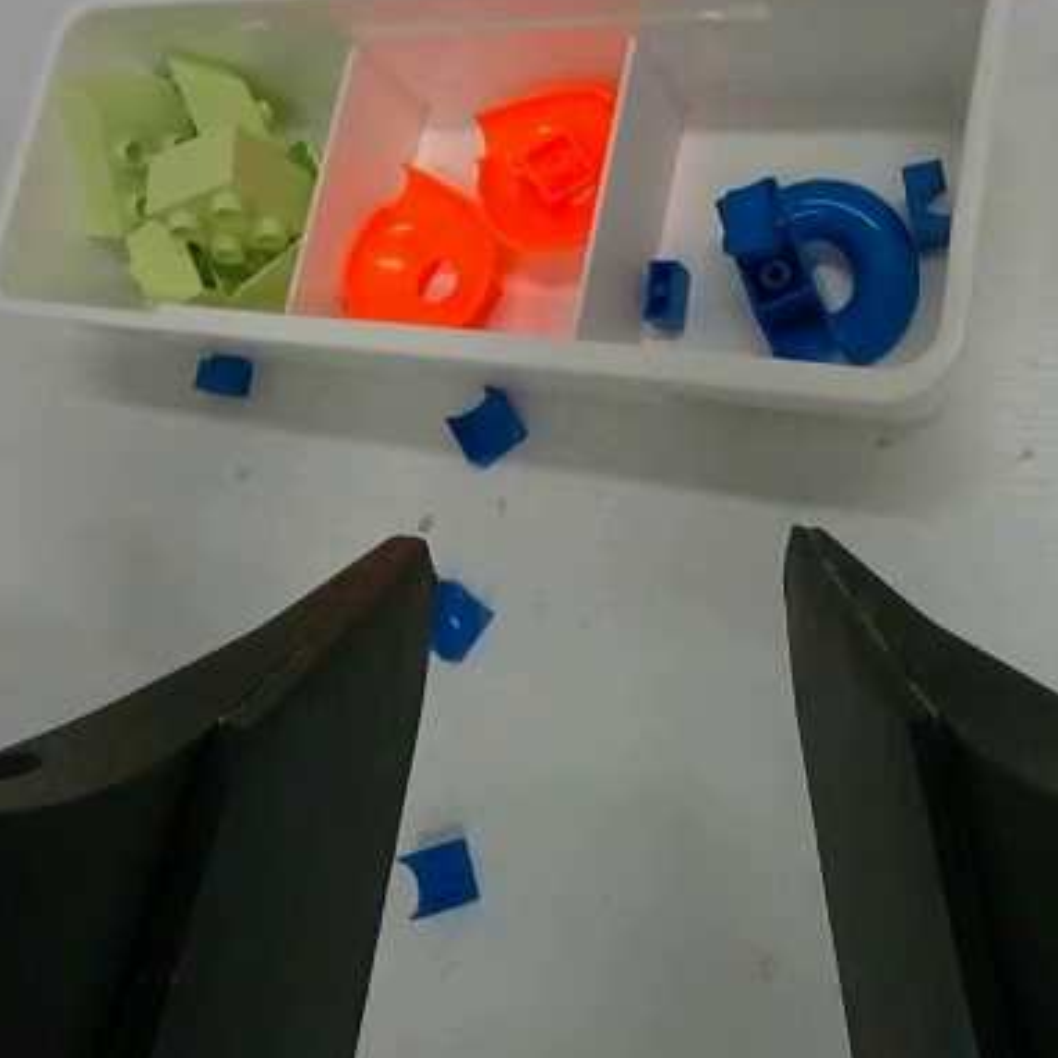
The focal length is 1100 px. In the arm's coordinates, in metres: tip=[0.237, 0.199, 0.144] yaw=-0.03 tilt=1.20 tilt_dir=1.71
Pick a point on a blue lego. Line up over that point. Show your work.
Blue lego: at (488, 433)
Spot straight below the gripper: (831, 635)
Offset right in the image ~ -0.089 m
Offset up in the image ~ 0.057 m
Image right, in the arm's axes = (cos(yaw), sin(yaw)) = (cos(-0.03), sin(-0.03)) = (1.000, -0.030)
Image up, in the arm's axes = (-sin(yaw), cos(yaw)) = (0.030, 1.000)
Move = offset right * image right + offset up * image up = -0.089 * (1.000, -0.030) + 0.057 * (0.030, 1.000) = (-0.087, 0.060) m
New position = tip + move = (0.237, 0.199) + (-0.087, 0.060) = (0.150, 0.259) m
Length of the move = sqrt((-0.087)**2 + 0.060**2) = 0.106 m
Lined up already (within 0.02 m)? 0.106 >= 0.02, so no
